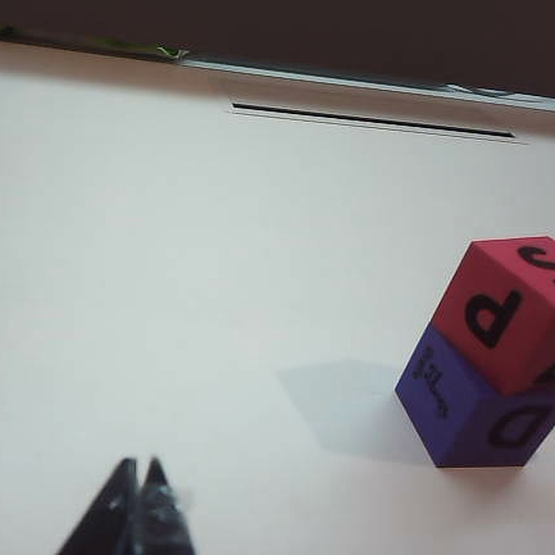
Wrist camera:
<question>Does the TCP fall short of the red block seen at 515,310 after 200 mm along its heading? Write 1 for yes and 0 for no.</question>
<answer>0</answer>
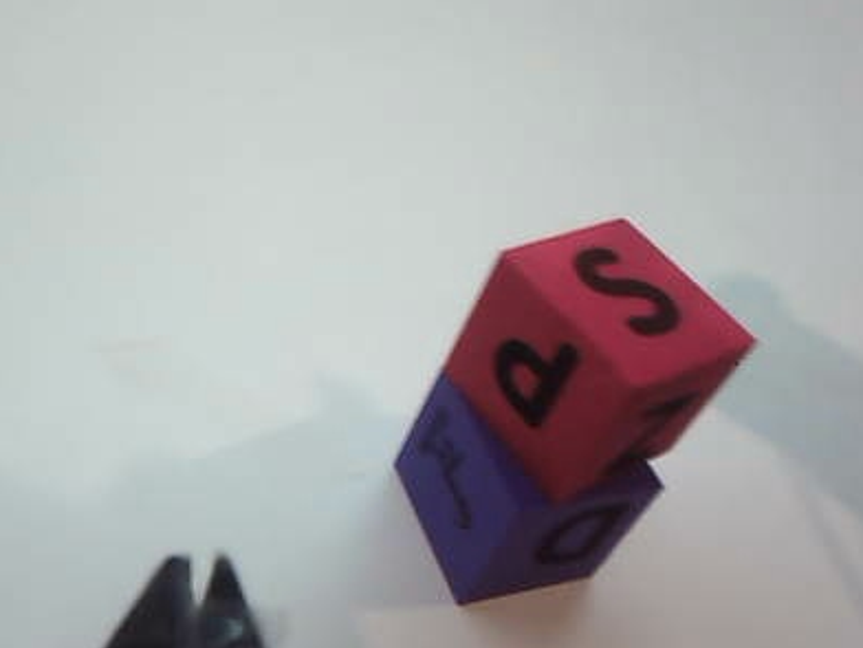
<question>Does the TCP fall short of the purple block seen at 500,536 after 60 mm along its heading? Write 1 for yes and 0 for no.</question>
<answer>1</answer>
